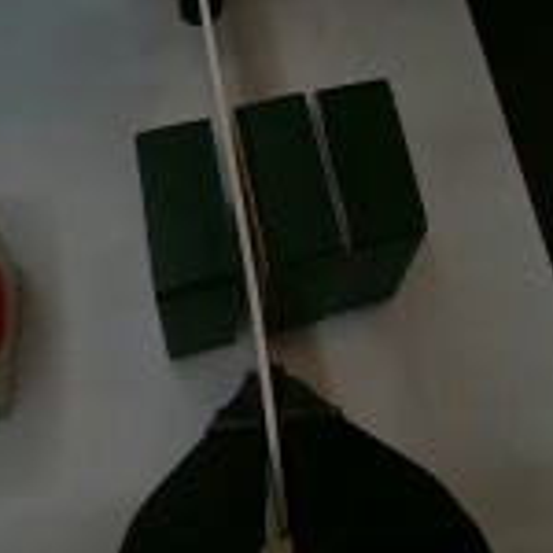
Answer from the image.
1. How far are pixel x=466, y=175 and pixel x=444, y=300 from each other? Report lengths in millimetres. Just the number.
34
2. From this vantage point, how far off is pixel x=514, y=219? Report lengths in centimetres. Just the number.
18.7
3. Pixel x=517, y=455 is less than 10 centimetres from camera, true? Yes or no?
no
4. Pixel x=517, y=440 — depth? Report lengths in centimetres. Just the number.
16.7
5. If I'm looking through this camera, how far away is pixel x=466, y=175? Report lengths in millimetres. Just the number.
191
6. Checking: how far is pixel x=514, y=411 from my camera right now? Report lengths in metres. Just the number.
0.170
